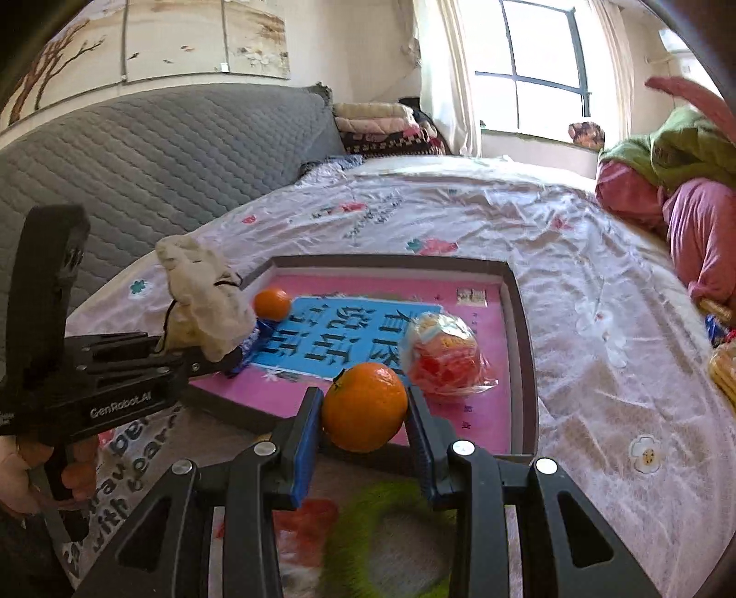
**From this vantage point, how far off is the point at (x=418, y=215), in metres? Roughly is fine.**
0.50m

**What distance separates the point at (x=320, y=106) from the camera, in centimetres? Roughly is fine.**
136cm

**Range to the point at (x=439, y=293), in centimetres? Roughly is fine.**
29cm

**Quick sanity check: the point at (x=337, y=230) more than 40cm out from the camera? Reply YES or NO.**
YES

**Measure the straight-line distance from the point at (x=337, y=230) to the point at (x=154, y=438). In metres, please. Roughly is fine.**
0.43m

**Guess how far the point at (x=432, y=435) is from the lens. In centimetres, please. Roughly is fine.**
8cm

